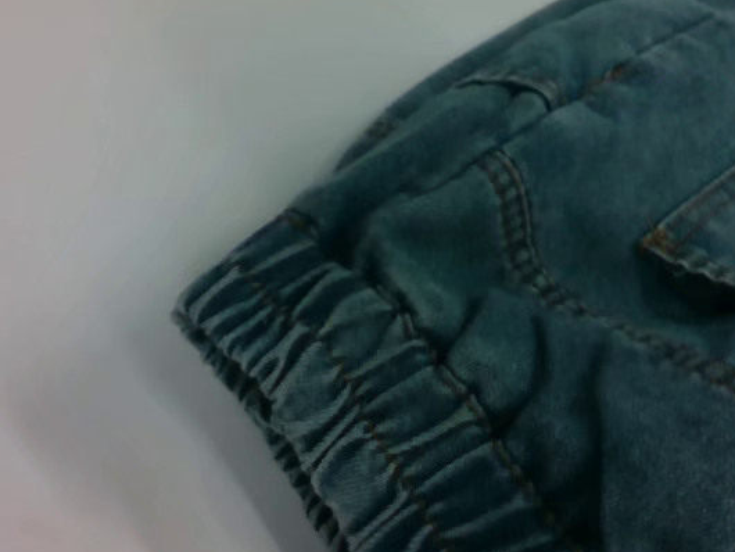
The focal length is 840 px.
What distance is there between the spot at (291, 409) and the spot at (330, 160)? (in millimeters) Tell me briefly. About 93 mm.
i need the depth for the spot at (330, 160)
(in millimeters) Tell me briefly. I'd say 265 mm.
I need to know which of the spot at (520, 13) and the spot at (388, 185) is farther from the camera. Tell me briefly. That's the spot at (520, 13).
camera to the spot at (176, 332) distance pls
(in millimeters) Tell me briefly. Approximately 226 mm.
How far is the spot at (176, 332) from the spot at (652, 131)? (in millimeters) Tell me briefly. They're about 160 mm apart.
How much farther off is the spot at (136, 36) than the spot at (291, 409)? (in millimeters) Tell me briefly. 77 mm, approximately.
